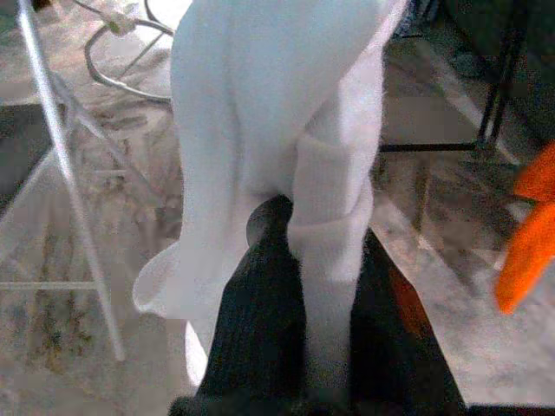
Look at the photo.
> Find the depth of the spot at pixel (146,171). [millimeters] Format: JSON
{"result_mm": 1021}
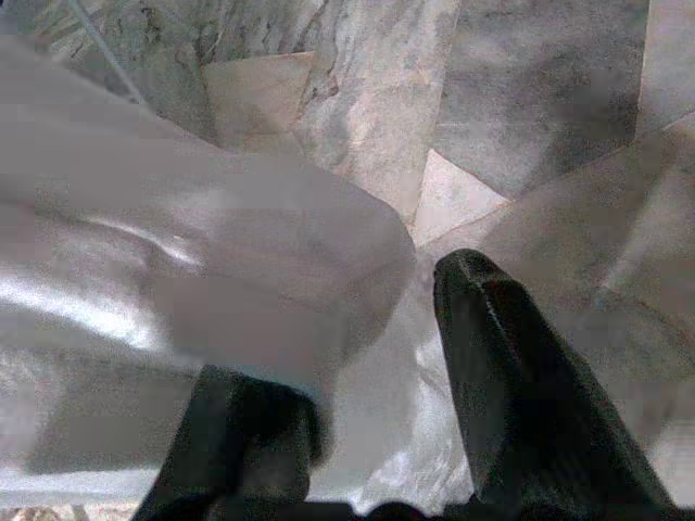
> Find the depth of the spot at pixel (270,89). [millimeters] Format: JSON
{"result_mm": 928}
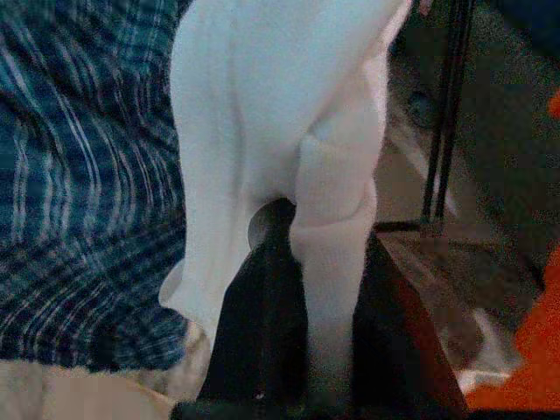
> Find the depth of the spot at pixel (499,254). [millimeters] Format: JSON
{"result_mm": 788}
